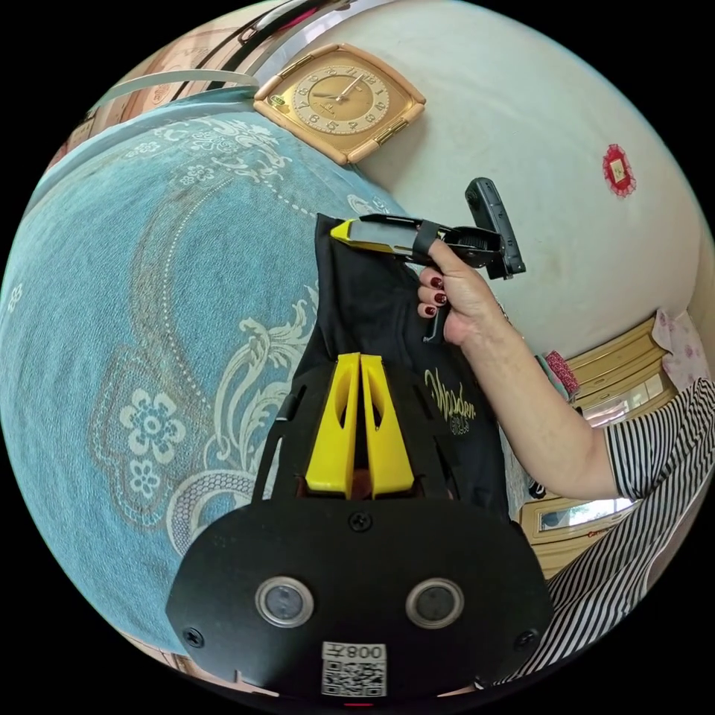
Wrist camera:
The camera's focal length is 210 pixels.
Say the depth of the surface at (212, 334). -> I'd estimate 14.8 centimetres.
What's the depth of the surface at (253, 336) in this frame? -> Close to 17.5 centimetres.
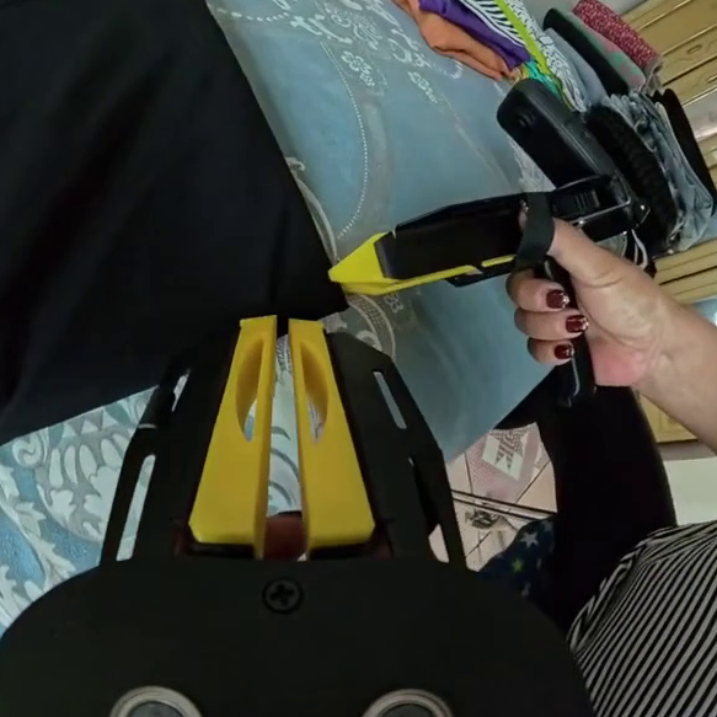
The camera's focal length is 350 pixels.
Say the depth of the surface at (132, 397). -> I'd estimate 17.7 centimetres.
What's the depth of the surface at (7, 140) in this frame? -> Close to 11.4 centimetres.
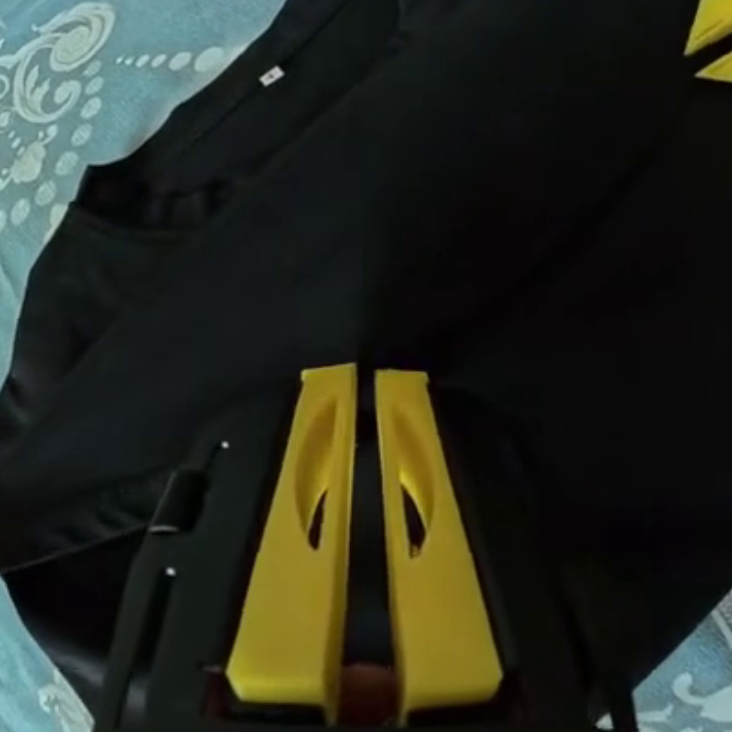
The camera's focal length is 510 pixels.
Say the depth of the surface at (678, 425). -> I'd estimate 20.3 centimetres.
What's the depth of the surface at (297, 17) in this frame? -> Close to 30.5 centimetres.
